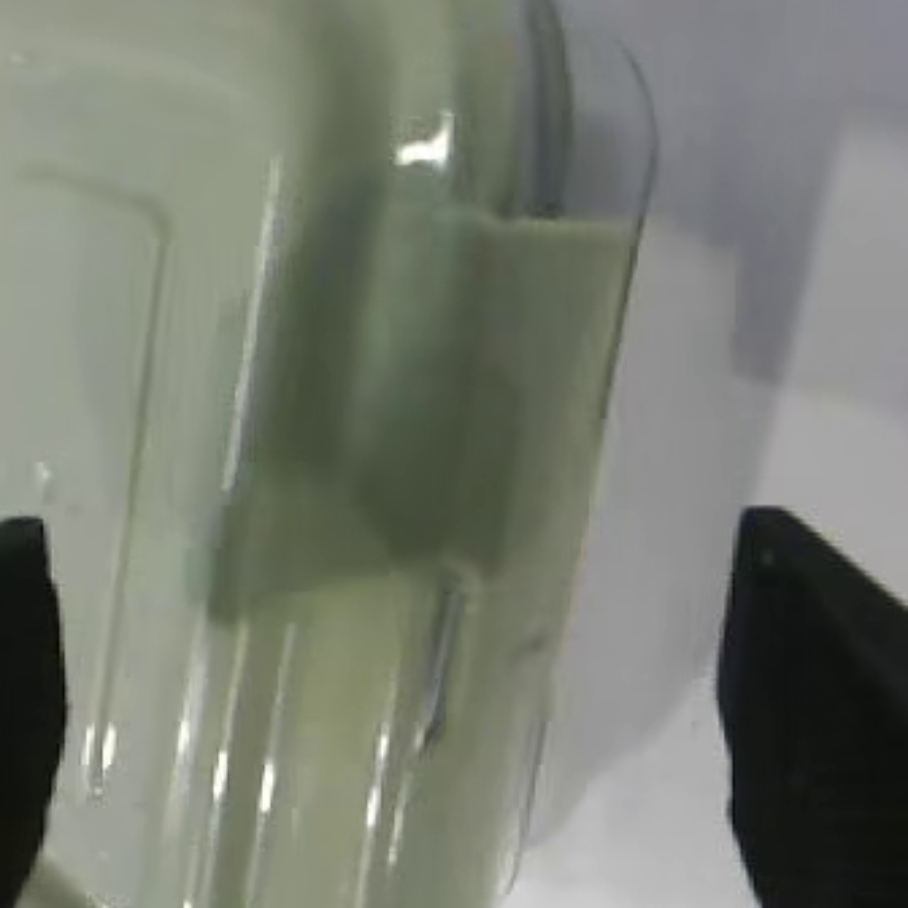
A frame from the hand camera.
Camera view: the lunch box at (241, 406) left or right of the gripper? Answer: left
